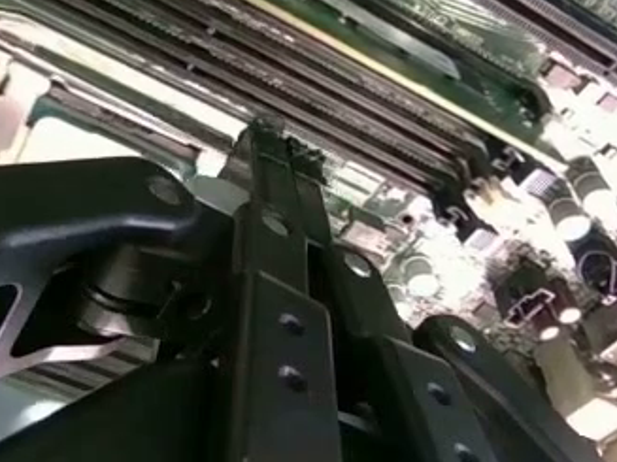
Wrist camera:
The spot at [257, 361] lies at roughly 82 mm from the camera.
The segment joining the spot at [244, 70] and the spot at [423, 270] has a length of 76 mm.
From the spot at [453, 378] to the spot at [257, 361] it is 29 mm.
